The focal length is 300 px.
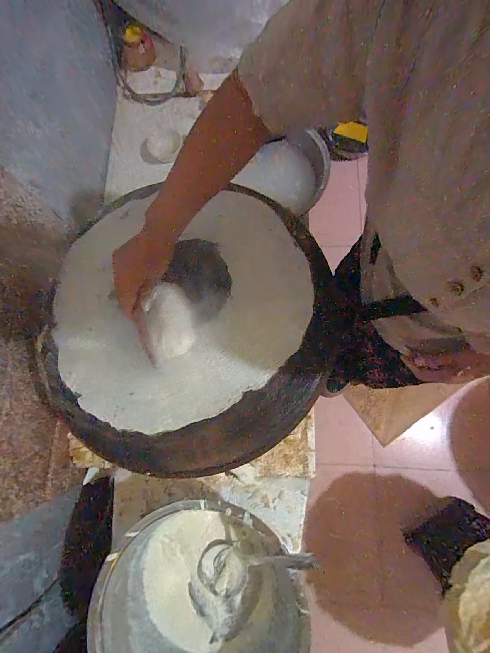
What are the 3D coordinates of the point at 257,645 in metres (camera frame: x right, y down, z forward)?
(0.026, 0.682, 0.639)

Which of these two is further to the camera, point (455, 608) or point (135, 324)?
point (455, 608)

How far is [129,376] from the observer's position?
496 millimetres

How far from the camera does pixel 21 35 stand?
0.603m

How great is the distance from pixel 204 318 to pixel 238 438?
20.5 centimetres

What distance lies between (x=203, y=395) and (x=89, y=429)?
0.645 ft

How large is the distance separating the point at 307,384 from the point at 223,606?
546 millimetres

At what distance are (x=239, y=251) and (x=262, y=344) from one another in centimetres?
17.4

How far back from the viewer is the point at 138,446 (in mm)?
476

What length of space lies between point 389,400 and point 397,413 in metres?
0.057

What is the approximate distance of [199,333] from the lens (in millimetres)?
504

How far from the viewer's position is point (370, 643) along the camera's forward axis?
0.988 meters

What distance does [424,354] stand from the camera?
1.616ft

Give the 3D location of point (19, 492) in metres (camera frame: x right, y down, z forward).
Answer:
(-0.448, 0.329, 0.593)

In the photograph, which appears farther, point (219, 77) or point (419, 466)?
point (419, 466)

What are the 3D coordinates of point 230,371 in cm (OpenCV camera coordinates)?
(-2.3, 7.4, 48.6)

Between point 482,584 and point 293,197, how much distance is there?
0.986 metres

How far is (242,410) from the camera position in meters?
0.480

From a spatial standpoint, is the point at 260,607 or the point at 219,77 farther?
the point at 219,77

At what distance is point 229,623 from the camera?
629 millimetres

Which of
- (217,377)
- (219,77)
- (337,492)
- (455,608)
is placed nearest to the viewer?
(217,377)

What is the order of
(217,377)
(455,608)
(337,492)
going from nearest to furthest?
(217,377) < (455,608) < (337,492)

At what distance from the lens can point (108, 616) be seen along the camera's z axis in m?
0.593
